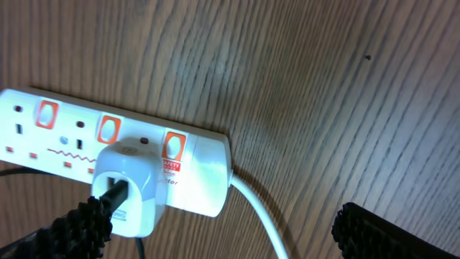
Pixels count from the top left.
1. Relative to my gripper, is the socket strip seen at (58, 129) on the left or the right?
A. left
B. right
A. left
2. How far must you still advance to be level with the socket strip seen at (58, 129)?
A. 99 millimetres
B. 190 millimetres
A. 99 millimetres
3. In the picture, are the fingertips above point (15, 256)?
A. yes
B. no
A. yes
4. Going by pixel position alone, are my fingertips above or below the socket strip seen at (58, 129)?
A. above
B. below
B. below
